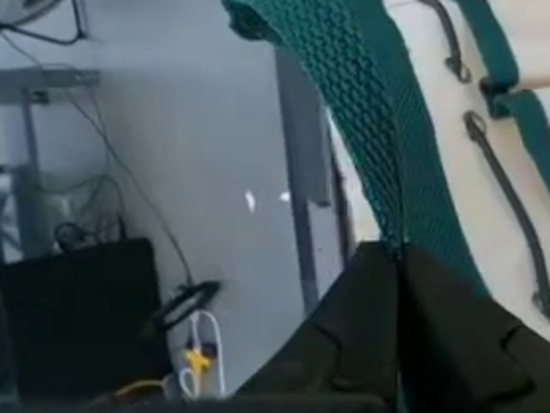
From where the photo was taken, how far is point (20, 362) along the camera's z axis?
2194mm

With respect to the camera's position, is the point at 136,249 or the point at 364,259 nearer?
the point at 364,259

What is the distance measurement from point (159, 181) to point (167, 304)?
18.18 inches

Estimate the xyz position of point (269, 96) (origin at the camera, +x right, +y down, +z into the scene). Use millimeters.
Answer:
(-13, -325, 1886)

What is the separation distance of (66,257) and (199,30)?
0.94 metres

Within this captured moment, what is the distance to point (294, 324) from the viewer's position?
1940 mm

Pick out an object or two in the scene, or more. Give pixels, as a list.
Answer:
- green loop handle [352, 102]

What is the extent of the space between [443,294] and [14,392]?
2337 mm

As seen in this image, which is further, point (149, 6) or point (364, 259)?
point (149, 6)

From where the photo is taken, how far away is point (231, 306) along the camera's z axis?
2.18 meters

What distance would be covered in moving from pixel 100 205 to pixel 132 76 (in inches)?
23.19

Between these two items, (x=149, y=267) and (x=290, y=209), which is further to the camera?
(x=149, y=267)

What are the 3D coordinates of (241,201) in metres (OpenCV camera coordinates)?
(-0.101, -0.018, 2.059)

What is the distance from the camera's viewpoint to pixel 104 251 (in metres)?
2.47

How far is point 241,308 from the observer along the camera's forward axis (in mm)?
2139

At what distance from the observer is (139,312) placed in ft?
8.11

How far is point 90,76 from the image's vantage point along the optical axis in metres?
2.77

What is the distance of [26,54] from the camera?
9.917 ft
